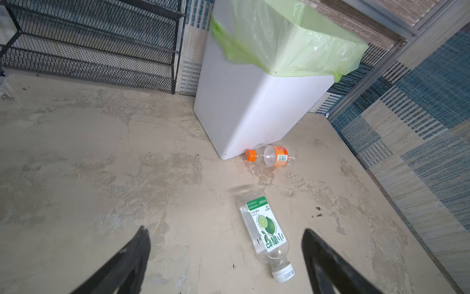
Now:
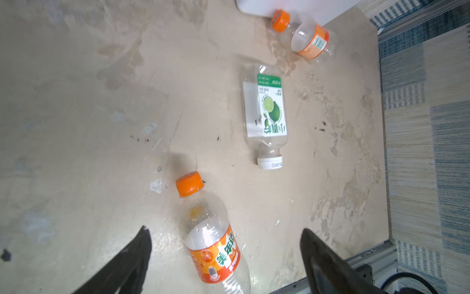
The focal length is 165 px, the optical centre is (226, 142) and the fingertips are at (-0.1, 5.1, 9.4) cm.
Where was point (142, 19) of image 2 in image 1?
[165, 198]
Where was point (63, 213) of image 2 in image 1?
out of view
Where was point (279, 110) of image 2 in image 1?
[272, 222]
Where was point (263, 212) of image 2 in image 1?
out of view
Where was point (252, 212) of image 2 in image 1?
out of view
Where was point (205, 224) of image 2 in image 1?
out of view
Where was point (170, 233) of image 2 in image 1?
out of view
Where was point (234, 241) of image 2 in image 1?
out of view
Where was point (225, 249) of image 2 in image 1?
out of view
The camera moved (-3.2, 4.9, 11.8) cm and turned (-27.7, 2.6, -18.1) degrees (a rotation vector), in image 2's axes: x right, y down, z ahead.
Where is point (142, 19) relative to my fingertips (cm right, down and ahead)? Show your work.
In image 1: (165, 198)
Lens distortion: small, but non-square pixels can throw off triangulation
Depth ≈ 21.7 cm
Right of the camera ≈ -10.9 cm
Down from the camera ≈ -15.2 cm
Offset = (right, down, depth) - fingertips = (-10.9, -15.2, 21.7) - (-0.1, 5.1, 9.4) = (-10.8, -20.3, 12.3) cm
Is that point where the fingertips would close? no
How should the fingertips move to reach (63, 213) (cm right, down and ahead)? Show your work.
In image 1: out of view, so can't triangulate
Depth ≈ 16.7 cm
Right of the camera ≈ -16.5 cm
Down from the camera ≈ 6.8 cm
Offset = (right, down, depth) - fingertips = (-16.5, 6.8, 16.7) - (-0.1, 5.1, 9.4) = (-16.4, 1.7, 7.3) cm
Is that point where the fingertips would close? no
